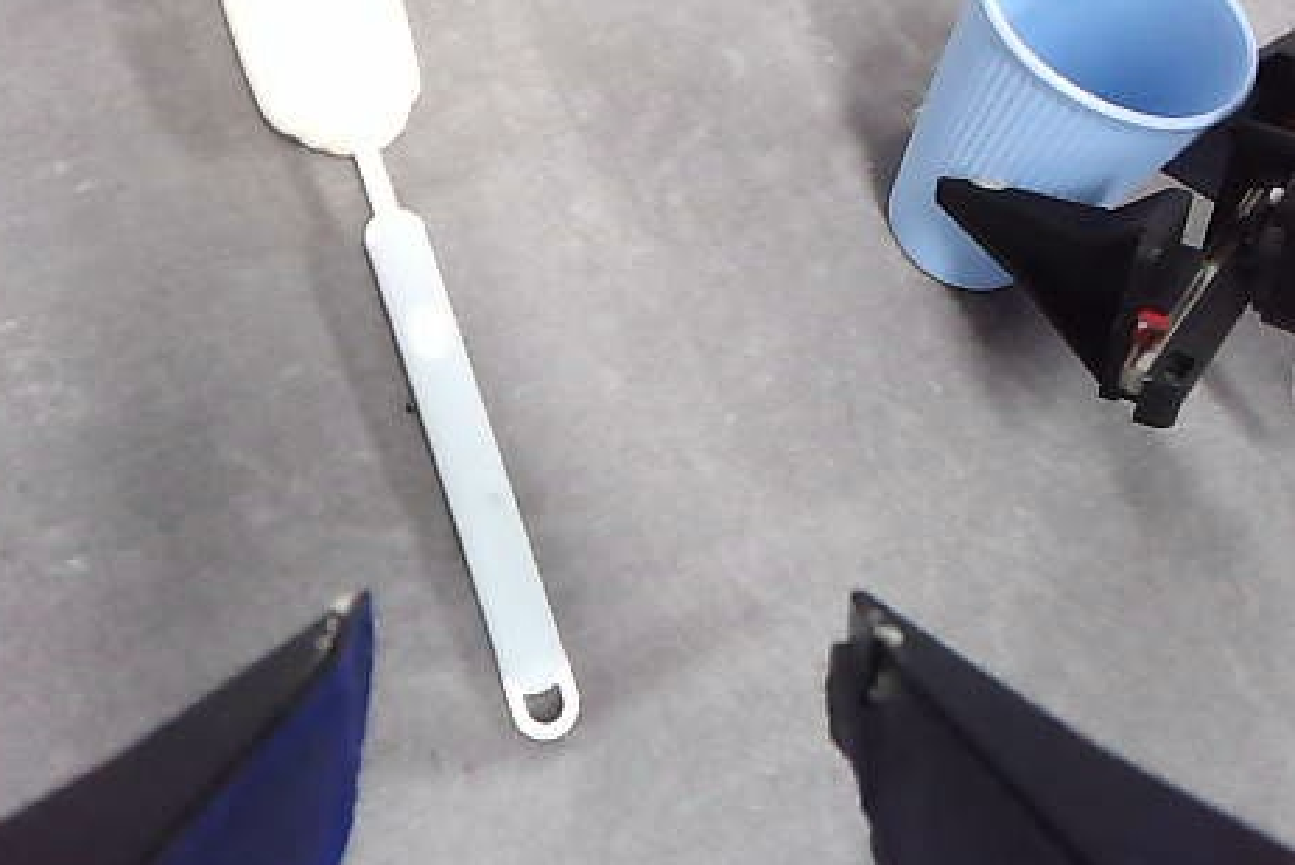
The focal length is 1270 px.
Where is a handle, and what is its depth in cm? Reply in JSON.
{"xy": [479, 491], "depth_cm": 37.1}
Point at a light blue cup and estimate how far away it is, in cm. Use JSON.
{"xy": [1100, 46], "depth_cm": 40.9}
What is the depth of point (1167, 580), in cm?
41.3
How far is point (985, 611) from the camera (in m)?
0.40
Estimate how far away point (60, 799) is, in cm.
9.0
